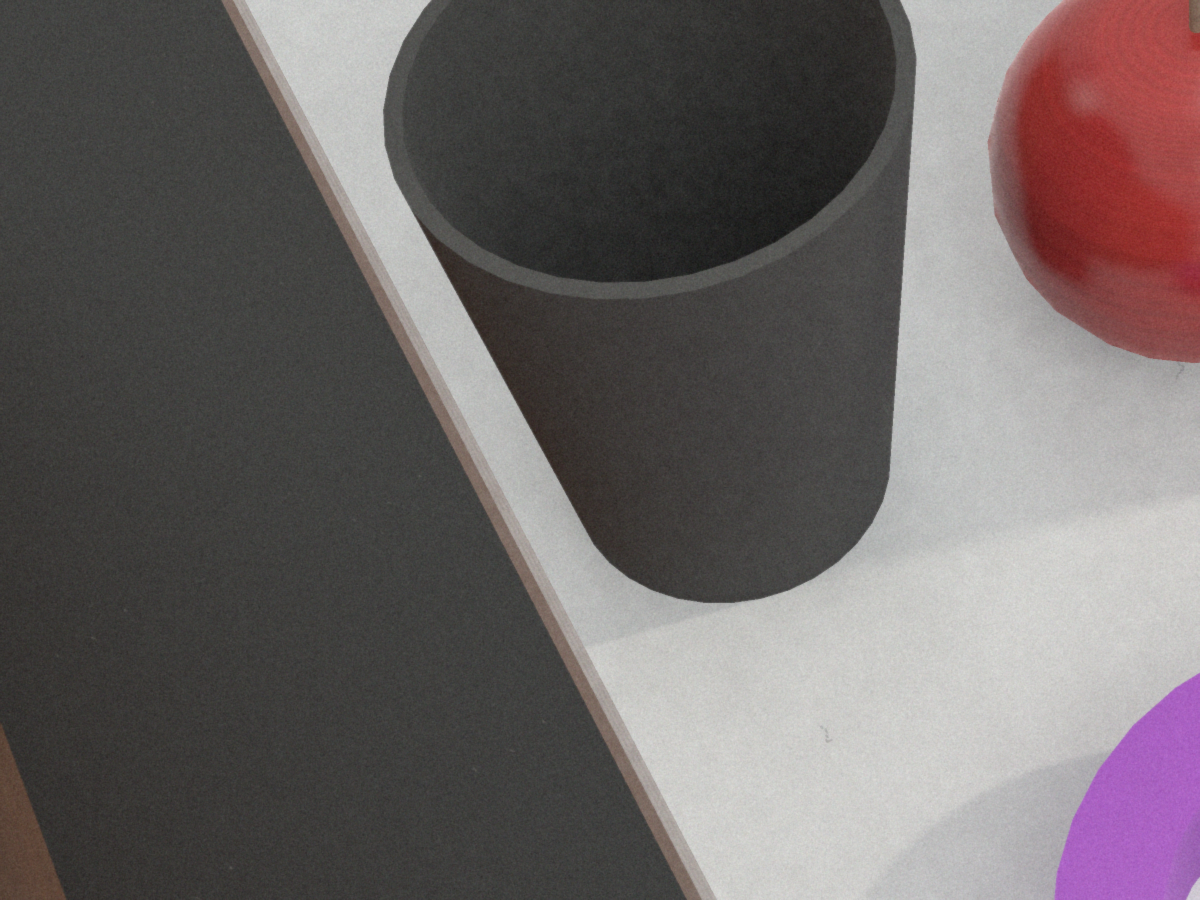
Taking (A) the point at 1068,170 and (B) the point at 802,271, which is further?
(A) the point at 1068,170

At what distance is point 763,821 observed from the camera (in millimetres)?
499

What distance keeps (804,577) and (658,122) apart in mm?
82

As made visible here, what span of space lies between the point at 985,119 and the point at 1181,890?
0.169 metres

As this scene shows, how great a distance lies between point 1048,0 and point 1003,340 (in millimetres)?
83

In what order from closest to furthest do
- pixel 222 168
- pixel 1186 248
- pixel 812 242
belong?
pixel 812 242 < pixel 1186 248 < pixel 222 168

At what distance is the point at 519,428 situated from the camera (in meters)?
0.552

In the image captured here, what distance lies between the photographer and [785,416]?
472 millimetres

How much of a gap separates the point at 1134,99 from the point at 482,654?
109.3cm

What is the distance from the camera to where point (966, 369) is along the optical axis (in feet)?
1.785

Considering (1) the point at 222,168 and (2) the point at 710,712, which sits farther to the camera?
(1) the point at 222,168

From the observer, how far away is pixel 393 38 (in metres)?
0.613

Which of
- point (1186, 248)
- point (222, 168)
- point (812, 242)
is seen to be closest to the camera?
point (812, 242)

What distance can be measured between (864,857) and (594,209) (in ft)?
0.393

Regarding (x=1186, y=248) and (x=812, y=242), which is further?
(x=1186, y=248)

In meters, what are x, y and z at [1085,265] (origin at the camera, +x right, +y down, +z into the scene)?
(0.081, -0.031, 0.502)

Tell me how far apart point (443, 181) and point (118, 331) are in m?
1.273

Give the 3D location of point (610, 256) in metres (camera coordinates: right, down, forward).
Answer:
(0.002, -0.034, 0.529)

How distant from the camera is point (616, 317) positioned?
43.9 centimetres

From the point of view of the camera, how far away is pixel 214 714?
1568 millimetres

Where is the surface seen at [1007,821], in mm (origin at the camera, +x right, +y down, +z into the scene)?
(66, 60, 492)

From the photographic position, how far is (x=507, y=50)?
487 mm

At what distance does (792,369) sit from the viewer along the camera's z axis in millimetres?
461
